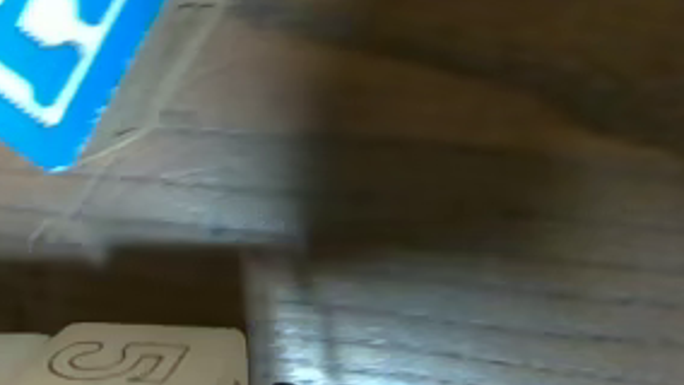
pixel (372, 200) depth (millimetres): 115
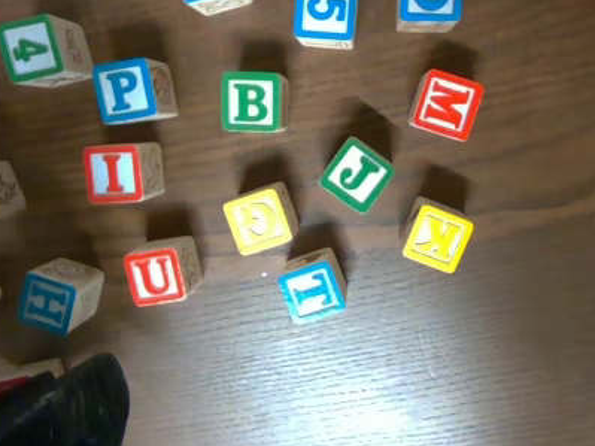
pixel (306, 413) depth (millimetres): 318
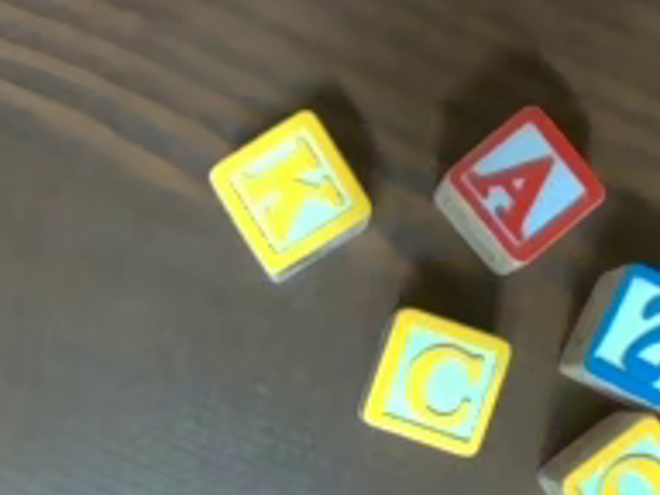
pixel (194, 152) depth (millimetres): 306
